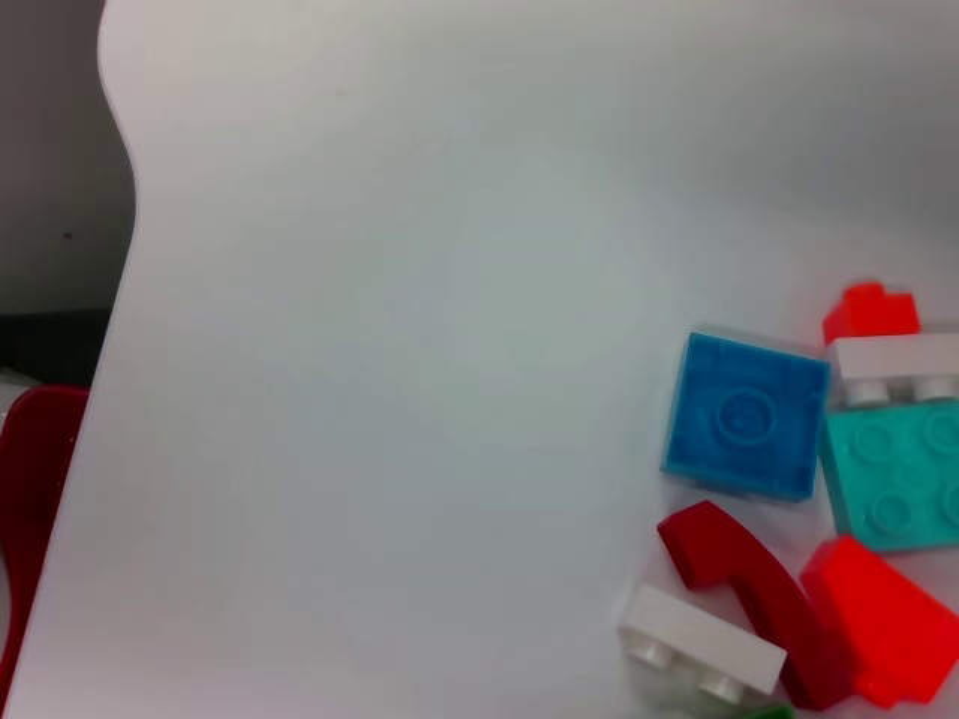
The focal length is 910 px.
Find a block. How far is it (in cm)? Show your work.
Position in the image: (748, 412)
Edges: (673, 405), (820, 429)
Size in the image = √((820 - 673)² + (429 - 405)²) = 149 px
Real size ≈ 3.2 cm
Depth = focal length · real size / size in the image = 910 · 3.2 / 149 = 19.5 cm
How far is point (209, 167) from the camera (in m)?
0.237
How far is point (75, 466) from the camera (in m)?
0.211
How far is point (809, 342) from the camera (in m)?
0.221
